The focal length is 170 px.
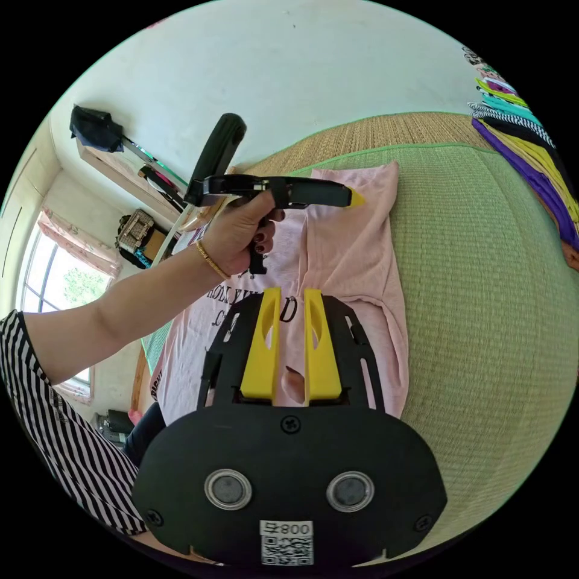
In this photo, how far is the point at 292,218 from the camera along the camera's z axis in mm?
346

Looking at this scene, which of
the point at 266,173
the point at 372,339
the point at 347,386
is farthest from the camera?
the point at 266,173

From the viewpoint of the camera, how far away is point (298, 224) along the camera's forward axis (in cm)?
32.6

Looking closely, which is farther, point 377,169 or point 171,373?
point 171,373

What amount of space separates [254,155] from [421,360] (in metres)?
1.025

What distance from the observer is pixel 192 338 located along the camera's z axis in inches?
16.22

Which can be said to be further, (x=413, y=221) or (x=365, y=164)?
(x=365, y=164)

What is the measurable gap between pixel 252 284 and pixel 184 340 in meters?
0.311

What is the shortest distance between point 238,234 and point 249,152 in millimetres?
856

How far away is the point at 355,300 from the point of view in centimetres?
20.3

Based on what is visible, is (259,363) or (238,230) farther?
(238,230)

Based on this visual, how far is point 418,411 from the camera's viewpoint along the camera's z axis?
114mm

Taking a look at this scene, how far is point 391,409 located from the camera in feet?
0.423

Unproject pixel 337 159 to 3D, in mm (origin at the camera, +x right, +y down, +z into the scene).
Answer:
(120, -353, 350)

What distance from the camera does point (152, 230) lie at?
1.902 m

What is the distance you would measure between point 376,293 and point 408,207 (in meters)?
0.150

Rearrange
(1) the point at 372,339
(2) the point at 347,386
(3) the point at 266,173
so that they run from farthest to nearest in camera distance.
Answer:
(3) the point at 266,173
(1) the point at 372,339
(2) the point at 347,386

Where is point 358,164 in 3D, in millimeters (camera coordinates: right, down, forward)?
(152, -293, 299)

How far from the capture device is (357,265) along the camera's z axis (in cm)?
21.9

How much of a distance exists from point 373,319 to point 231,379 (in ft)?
0.553

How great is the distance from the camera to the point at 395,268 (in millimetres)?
186

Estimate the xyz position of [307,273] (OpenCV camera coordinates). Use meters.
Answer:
(0.026, -0.033, 0.264)

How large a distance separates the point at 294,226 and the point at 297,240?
43 mm
